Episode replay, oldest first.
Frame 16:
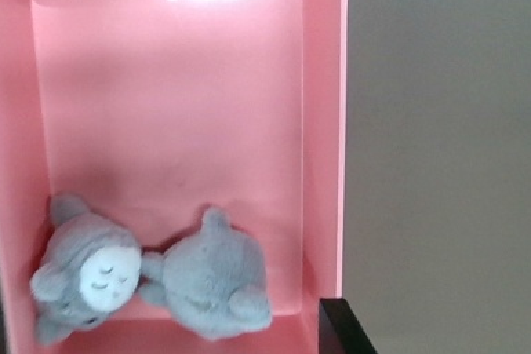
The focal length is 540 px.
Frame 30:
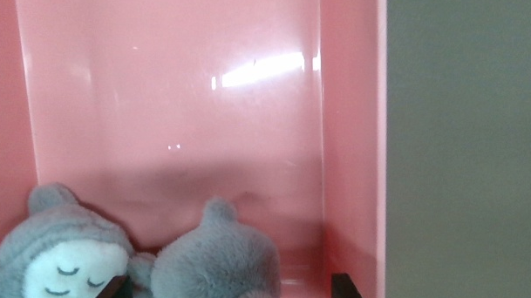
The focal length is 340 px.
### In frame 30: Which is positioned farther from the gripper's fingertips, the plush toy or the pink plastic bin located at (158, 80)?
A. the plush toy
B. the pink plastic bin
B

